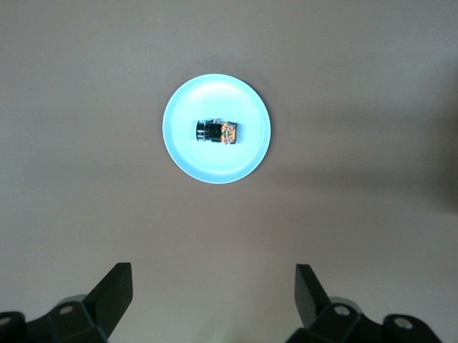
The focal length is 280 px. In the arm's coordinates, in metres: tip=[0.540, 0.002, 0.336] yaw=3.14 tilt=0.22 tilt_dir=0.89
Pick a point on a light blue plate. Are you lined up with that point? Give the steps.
Light blue plate: at (212, 96)
Where the gripper would land: (252, 160)
Offset right in the picture ≈ -0.068 m
Offset up in the picture ≈ 0.111 m
Picture right, in the arm's axes = (cos(yaw), sin(yaw)) = (cos(3.14), sin(3.14)) = (-1.000, 0.002)
Picture up, in the arm's axes = (-sin(yaw), cos(yaw)) = (-0.002, -1.000)
Move = offset right · picture right + offset up · picture up = -0.068 · (-1.000, 0.002) + 0.111 · (-0.002, -1.000) = (0.068, -0.111) m
New position = tip + move = (0.540, 0.002) + (0.068, -0.111) = (0.608, -0.109) m
Length of the move = √(0.068² + (-0.111)²) = 0.130 m
Lined up (within 0.02 m)? 0.130 ≥ 0.02, so no
